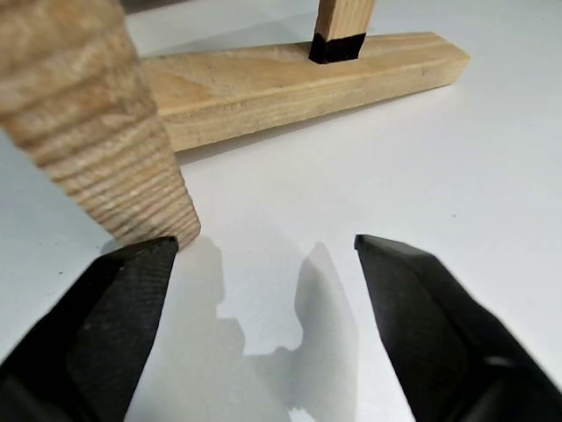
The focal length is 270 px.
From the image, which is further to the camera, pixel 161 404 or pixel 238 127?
pixel 238 127

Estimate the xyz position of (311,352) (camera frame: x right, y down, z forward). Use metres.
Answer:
(0.013, 0.047, 0.098)

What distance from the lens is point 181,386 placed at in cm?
9.0

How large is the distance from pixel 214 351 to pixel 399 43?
20.4 cm

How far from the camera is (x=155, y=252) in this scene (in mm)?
82

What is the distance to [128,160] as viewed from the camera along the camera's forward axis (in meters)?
0.069

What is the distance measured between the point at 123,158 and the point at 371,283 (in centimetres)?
8.0

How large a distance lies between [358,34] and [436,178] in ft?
0.285

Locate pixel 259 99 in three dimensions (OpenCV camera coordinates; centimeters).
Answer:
(-0.8, -5.8, 12.2)

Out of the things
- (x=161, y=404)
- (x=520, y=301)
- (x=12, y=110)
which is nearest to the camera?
(x=12, y=110)

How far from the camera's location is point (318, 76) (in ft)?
0.440

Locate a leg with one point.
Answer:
(306,75)

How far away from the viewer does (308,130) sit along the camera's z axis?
0.159 meters

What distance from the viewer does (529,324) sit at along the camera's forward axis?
0.372ft

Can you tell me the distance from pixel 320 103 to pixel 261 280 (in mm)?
99

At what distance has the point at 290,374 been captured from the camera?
0.094 meters

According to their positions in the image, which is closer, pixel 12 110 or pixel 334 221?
pixel 12 110

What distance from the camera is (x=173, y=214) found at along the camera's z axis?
95 millimetres
